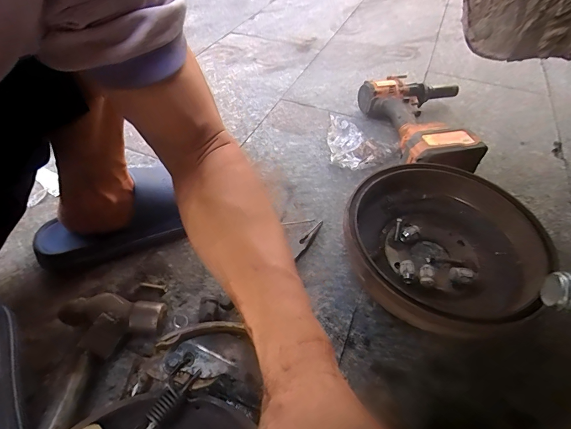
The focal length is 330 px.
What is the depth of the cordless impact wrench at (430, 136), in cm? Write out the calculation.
Edge pixels: (362, 84), (474, 171)
Actual size parallel to the image plane ≈ 28.4 cm
Size in the image = √((474 - 362)² + (171 - 84)²) = 142 px
Distance from the camera = focal length × actual size / size in the image = 330 × 28.4 / 142 = 66.0 cm
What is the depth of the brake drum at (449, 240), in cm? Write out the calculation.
Edge pixels: (347, 250), (555, 250)
Actual size parallel to the image plane ≈ 30.1 cm
Size in the image = 555 - 347 = 208 px
Distance from the camera = focal length × actual size / size in the image = 330 × 30.1 / 208 = 47.8 cm
